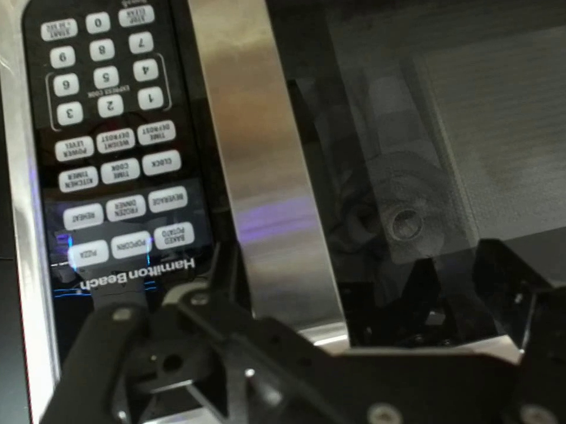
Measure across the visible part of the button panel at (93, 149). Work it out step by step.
True span ≈ 7.3 cm
Edges: (38, 155), (196, 138)
Span in the image = sqrt((196 - 38)^2 + (155 - 138)^2) = 159 px
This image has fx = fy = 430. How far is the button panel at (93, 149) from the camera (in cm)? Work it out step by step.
Distance from the camera = focal length * true span / span in the image = 430 * 7.3 / 159 = 19.7 cm
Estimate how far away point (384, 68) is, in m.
0.207
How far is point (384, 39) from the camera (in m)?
0.211
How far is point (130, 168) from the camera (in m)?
0.196
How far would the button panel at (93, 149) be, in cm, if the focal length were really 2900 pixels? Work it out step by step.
Distance from the camera = focal length * true span / span in the image = 2900 * 7.3 / 159 = 133.1 cm
